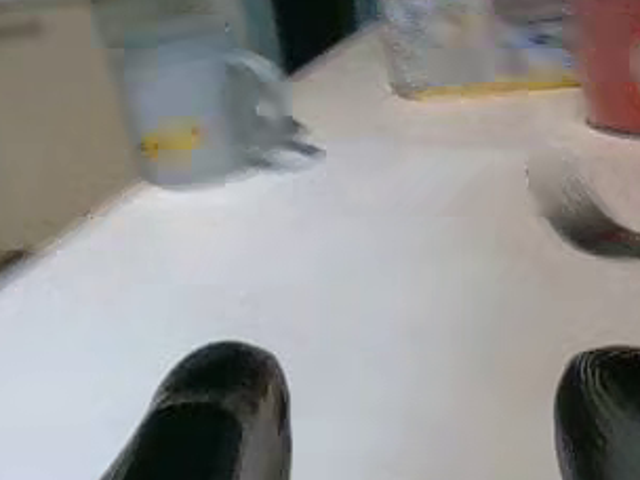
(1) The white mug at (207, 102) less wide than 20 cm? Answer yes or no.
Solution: yes
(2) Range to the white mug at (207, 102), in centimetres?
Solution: Around 46.5 cm.
